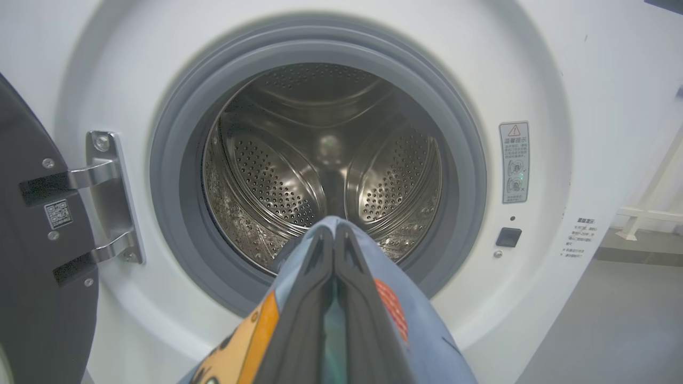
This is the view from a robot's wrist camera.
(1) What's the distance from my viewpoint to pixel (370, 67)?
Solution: 8.2 inches
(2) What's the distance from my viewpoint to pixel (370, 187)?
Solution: 23.7 inches
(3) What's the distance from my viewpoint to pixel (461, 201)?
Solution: 10.4 inches
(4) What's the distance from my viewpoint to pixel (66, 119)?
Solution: 8.1 inches
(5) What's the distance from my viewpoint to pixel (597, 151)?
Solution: 9.0 inches
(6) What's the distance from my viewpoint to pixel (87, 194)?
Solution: 8.8 inches
